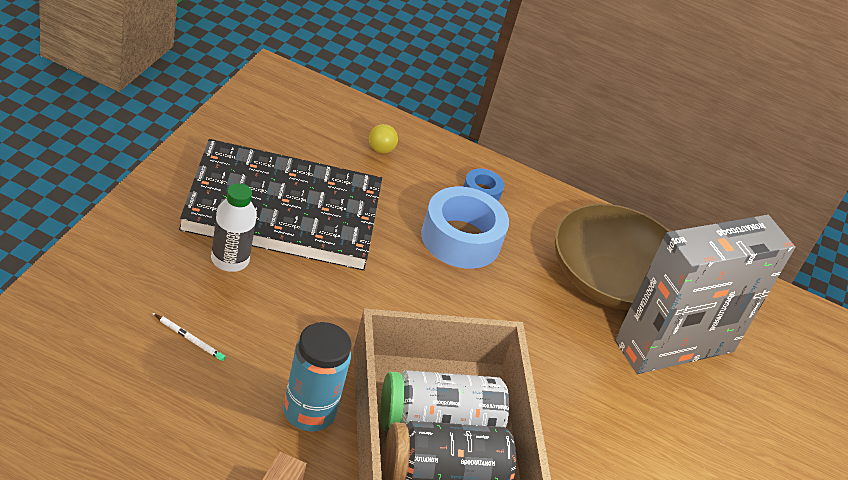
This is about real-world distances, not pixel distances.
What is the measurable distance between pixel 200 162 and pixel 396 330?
395mm

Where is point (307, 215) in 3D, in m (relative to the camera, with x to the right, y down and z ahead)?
(-0.157, -0.033, 1.645)

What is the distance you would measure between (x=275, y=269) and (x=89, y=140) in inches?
55.93

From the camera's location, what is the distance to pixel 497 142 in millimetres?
2836

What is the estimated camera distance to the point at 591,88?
264.9 cm

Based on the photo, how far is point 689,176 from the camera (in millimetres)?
2680

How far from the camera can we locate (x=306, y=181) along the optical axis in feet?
5.555

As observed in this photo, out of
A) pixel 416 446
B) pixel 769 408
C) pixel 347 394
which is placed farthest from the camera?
pixel 769 408

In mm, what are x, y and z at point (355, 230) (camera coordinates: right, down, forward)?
(-92, -13, 1643)

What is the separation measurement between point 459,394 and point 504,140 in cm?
148.5

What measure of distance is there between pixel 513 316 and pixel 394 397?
28.8 cm

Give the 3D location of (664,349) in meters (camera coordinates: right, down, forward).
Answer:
(0.310, 0.141, 1.573)

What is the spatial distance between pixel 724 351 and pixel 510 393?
0.334 metres

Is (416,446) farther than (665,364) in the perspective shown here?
No

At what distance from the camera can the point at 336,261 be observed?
1.619 metres

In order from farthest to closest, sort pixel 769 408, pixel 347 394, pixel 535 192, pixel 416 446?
pixel 535 192 > pixel 769 408 > pixel 347 394 > pixel 416 446

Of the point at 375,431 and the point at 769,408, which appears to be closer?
the point at 375,431

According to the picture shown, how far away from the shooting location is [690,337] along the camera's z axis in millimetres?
1578

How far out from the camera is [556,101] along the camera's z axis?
270.5 centimetres

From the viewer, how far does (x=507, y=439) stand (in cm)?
136.4

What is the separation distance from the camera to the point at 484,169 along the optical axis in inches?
70.81

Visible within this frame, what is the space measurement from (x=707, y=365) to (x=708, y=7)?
1.036 metres
